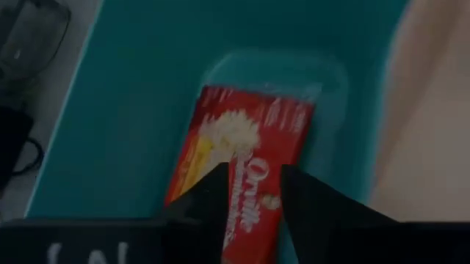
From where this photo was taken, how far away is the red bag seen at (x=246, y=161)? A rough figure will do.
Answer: About 7 inches
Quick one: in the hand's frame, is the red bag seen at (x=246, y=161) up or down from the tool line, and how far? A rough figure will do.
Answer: Down: 1 inch
